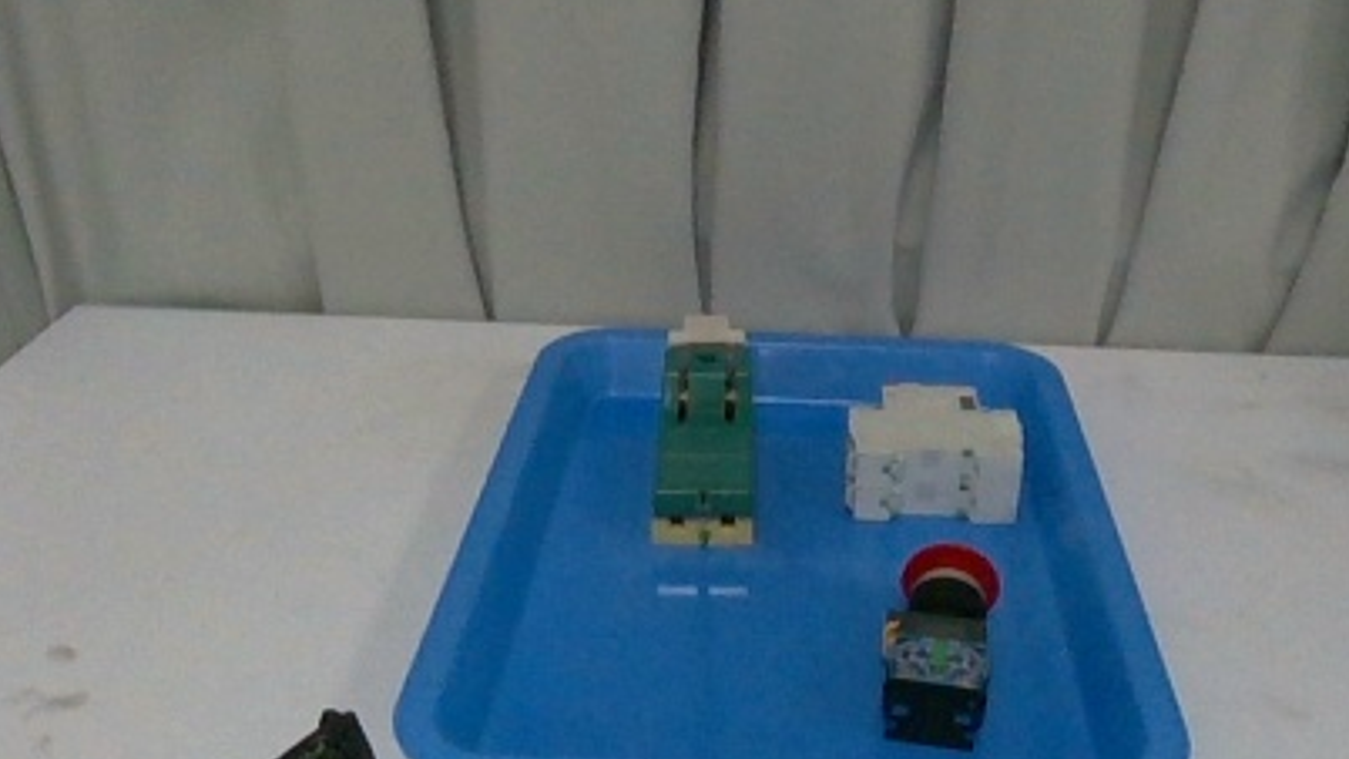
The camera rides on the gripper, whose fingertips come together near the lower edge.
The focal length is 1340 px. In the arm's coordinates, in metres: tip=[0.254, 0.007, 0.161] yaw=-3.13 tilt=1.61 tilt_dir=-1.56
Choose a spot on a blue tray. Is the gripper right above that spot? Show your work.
Blue tray: at (545, 690)
Going straight down, the gripper lands: below the picture
Offset right in the picture ≈ -0.087 m
Offset up in the picture ≈ 0.322 m
Picture right, in the arm's axes = (cos(yaw), sin(yaw)) = (cos(-3.13), sin(-3.13)) = (-1.000, -0.012)
Picture up, in the arm's axes = (-sin(yaw), cos(yaw)) = (0.012, -1.000)
Move = offset right · picture right + offset up · picture up = -0.087 · (-1.000, -0.012) + 0.322 · (0.012, -1.000) = (0.091, -0.321) m
Target = tip + move = (0.254, 0.007) + (0.091, -0.321) = (0.345, -0.314) m
Distance to move = √(0.091² + (-0.321)²) = 0.334 m
Lined up (within 0.02 m)? 0.334 ≥ 0.02, so no
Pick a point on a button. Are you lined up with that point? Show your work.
Button: at (941, 639)
Going straight down, the gripper lands: below the picture
Offset right in the picture ≈ 0.057 m
Offset up in the picture ≈ 0.312 m
Picture right, in the arm's axes = (cos(yaw), sin(yaw)) = (cos(-3.13), sin(-3.13)) = (-1.000, -0.012)
Picture up, in the arm's axes = (-sin(yaw), cos(yaw)) = (0.012, -1.000)
Move = offset right · picture right + offset up · picture up = 0.057 · (-1.000, -0.012) + 0.312 · (0.012, -1.000) = (-0.053, -0.313) m
Target = tip + move = (0.254, 0.007) + (-0.053, -0.313) = (0.201, -0.306) m
Distance to move = √((-0.053)² + (-0.313)²) = 0.317 m
Lined up (within 0.02 m)? 0.317 ≥ 0.02, so no
